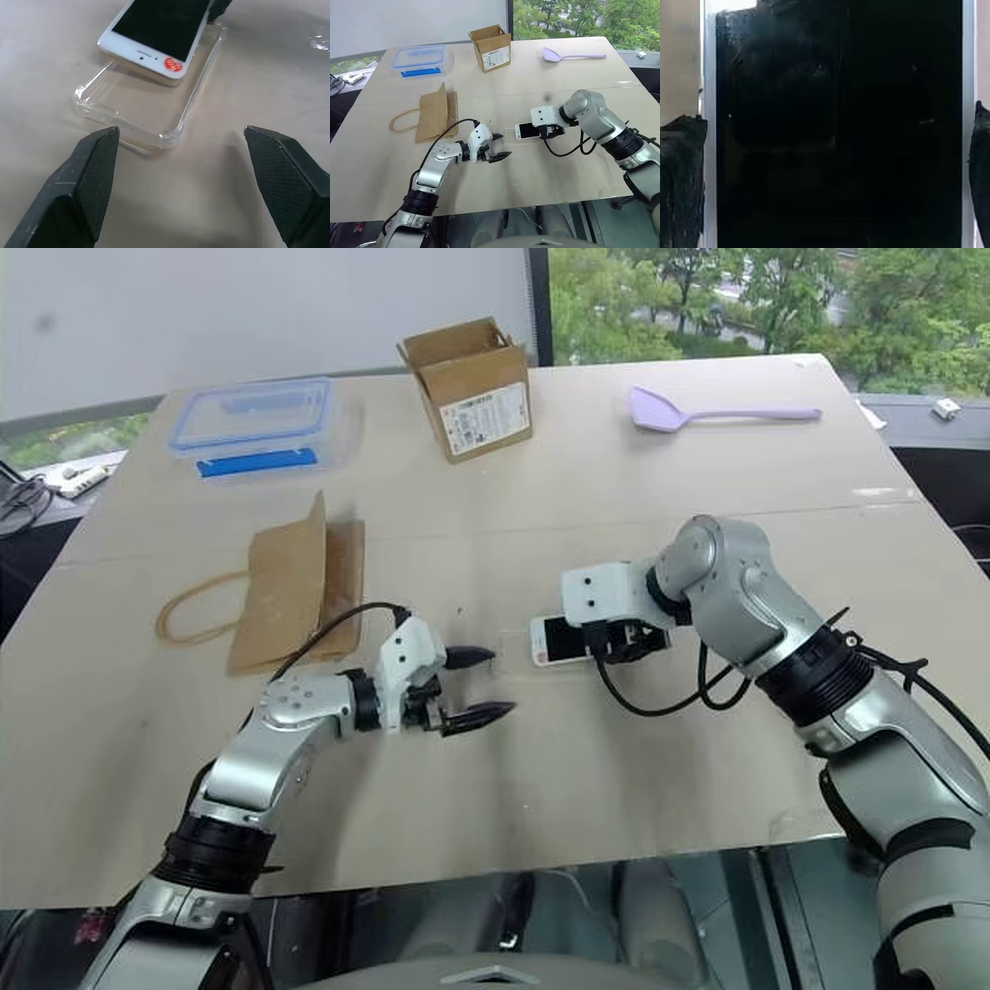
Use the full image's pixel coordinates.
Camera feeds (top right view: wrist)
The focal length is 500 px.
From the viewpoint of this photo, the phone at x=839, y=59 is 9.4 centimeters away.
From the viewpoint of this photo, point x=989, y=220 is 9.3 centimeters away.
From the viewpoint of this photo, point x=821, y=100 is 9.4 centimeters away.
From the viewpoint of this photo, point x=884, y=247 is 9.7 centimeters away.
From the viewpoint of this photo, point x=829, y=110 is 9.5 centimeters away.
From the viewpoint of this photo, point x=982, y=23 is 11.3 centimeters away.
